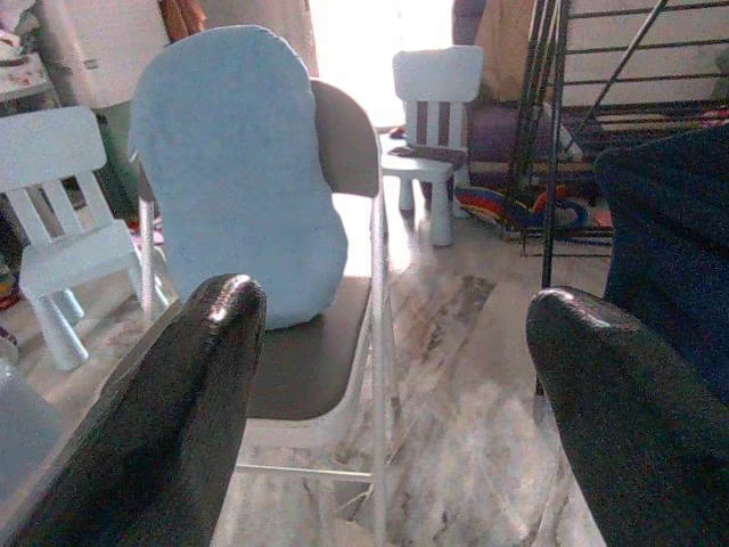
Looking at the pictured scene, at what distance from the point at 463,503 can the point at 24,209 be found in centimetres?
138.6

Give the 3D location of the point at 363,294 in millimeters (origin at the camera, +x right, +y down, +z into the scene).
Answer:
(-12, 40, 803)

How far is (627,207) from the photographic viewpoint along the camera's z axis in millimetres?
499

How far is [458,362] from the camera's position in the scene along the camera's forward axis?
1.182 m

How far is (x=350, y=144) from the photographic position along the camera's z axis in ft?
2.388

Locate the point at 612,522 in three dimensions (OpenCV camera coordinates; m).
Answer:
(0.038, 0.040, 0.073)

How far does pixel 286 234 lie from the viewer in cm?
68.7

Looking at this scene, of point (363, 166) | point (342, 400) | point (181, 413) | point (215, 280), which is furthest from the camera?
point (363, 166)

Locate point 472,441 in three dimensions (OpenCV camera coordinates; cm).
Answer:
(21.7, 36.4, 98.7)

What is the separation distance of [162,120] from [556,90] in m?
0.718

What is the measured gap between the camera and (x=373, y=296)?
2.454ft

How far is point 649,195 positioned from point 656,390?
0.477m

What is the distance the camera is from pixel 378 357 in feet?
2.458

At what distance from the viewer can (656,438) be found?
63mm

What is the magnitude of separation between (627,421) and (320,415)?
0.540 m

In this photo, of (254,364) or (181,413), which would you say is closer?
(181,413)

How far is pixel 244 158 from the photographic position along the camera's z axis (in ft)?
2.230

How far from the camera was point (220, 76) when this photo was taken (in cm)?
66.8

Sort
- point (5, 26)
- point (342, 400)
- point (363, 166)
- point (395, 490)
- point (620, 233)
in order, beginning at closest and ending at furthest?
point (620, 233) < point (342, 400) < point (363, 166) < point (395, 490) < point (5, 26)

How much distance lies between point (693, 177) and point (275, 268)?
0.523 metres

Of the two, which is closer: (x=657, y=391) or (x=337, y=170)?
(x=657, y=391)

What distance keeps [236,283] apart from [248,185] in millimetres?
623
